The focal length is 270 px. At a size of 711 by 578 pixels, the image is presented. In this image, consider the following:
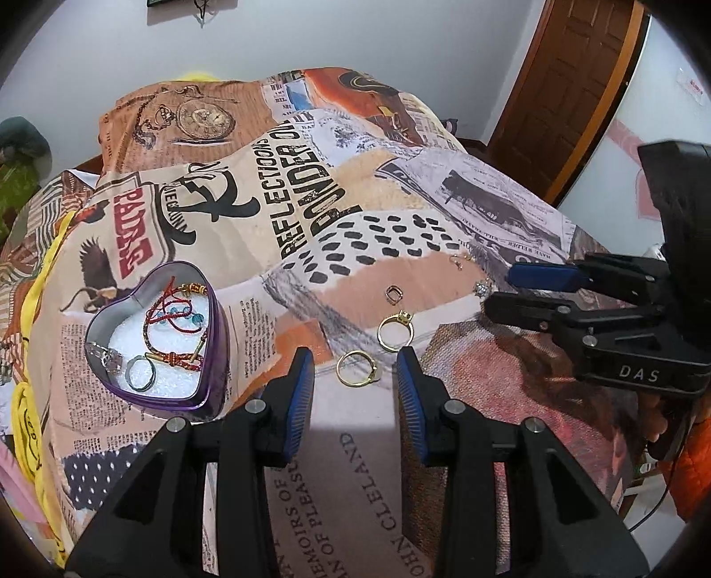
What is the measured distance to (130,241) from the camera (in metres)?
0.184

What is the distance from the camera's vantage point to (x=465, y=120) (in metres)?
1.684

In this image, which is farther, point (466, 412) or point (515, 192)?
point (515, 192)

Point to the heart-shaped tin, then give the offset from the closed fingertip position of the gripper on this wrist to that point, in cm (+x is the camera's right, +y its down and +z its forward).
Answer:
(205,378), offset (-7.7, 1.2, -1.1)

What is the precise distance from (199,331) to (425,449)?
13.7cm

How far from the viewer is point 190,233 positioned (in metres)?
0.202

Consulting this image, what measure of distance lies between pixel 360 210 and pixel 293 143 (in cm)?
19.1

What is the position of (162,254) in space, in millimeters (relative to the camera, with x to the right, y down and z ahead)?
(-163, -27, 187)

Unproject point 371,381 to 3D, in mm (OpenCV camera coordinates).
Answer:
(7, 46, 126)

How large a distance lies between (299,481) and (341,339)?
73 mm

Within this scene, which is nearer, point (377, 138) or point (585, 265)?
point (585, 265)

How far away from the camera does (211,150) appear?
0.393 m

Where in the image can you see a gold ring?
(355, 367)

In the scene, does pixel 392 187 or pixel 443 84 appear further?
pixel 443 84

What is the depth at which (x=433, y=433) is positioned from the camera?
0.229 ft

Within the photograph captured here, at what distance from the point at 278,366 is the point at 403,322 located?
71 millimetres

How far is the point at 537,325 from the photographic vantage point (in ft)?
0.382

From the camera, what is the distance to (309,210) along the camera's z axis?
232mm

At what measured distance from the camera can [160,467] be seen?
0.048 m
